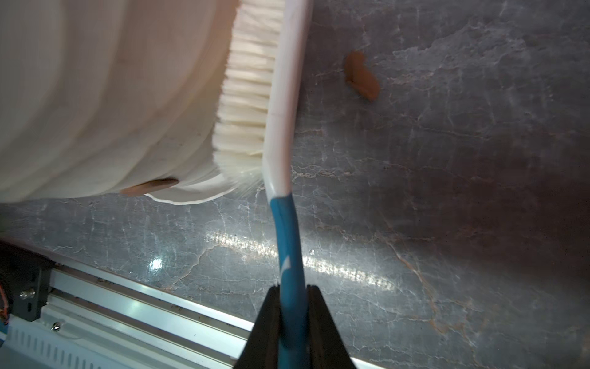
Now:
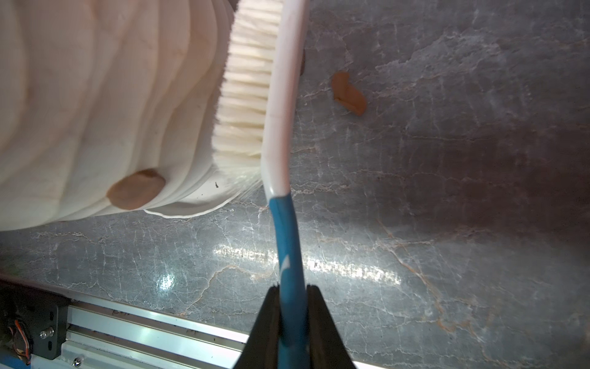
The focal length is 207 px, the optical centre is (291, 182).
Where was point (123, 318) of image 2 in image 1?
[108, 287]
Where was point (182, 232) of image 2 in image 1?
[176, 205]
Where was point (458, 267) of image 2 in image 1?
[457, 268]
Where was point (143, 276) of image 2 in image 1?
[131, 246]
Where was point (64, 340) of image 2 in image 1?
[45, 303]
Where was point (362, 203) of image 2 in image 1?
[365, 192]
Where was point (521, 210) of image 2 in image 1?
[529, 215]
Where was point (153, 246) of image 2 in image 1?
[144, 216]
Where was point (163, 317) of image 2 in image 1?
[149, 290]
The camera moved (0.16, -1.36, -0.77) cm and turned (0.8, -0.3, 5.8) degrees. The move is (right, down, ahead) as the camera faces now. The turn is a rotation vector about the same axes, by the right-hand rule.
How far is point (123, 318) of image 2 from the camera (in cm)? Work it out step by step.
In image 1: (108, 287)
Lens distortion: small, but non-square pixels can throw off triangulation
Depth ≈ 24.6 cm
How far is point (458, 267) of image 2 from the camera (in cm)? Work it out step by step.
In image 1: (457, 268)
Lens distortion: small
With the camera's turn undone = (457, 268) rotated by (-0.8, 0.3, -5.8) degrees = (468, 254)
Disparity in y = 254 - 267 = -13 px
Pixels from centre = 254 - 182 = 72 px
Depth = (focal length * move down - pixels from centre * move ahead) / disparity = (207 * (-1.36) - 72 * (-0.77)) / (-13) = (-281.52 - (-55.44)) / (-13) = -226.08 / (-13) = 17.4 cm
